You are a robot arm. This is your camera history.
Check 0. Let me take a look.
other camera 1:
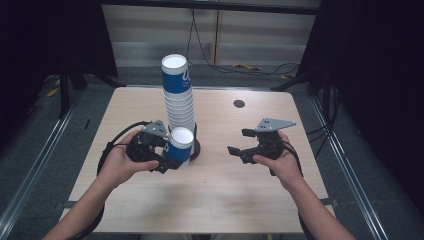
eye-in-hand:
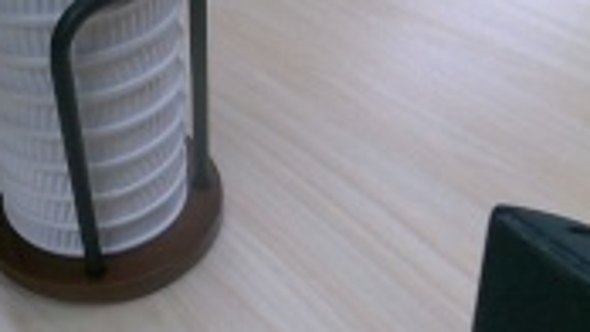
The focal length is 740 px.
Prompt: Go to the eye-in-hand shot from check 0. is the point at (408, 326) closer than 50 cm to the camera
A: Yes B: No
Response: A

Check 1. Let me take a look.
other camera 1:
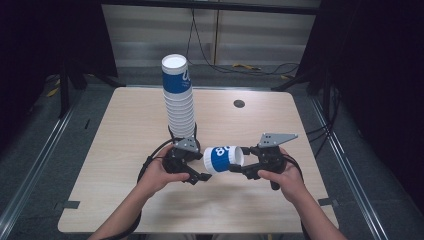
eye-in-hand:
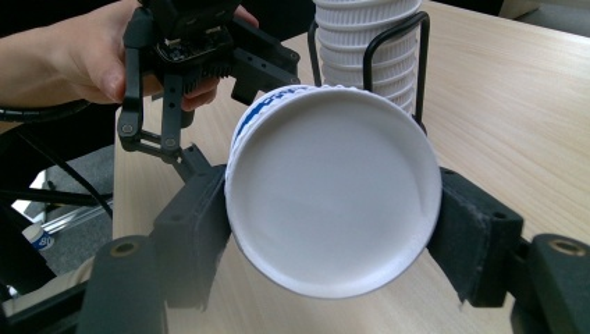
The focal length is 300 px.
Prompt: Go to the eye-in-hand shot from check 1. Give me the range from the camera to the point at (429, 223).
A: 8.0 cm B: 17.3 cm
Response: A

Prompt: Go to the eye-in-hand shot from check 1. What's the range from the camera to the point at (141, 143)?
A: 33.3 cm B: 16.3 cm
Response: B

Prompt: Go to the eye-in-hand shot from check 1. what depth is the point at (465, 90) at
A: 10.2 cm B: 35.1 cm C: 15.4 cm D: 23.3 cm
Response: B

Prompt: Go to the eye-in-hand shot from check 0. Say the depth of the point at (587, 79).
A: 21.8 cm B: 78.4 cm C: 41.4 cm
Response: C

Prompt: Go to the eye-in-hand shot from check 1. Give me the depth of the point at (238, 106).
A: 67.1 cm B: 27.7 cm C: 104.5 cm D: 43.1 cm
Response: D

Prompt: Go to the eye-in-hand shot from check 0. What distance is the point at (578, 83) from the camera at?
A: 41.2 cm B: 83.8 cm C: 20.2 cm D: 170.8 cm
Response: A

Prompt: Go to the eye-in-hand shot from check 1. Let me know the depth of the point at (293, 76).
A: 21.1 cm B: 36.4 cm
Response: A

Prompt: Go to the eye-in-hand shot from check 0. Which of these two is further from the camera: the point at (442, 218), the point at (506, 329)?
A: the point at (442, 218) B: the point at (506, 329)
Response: A

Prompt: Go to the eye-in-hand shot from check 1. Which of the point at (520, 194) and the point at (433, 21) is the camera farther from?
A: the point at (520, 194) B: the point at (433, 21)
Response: B

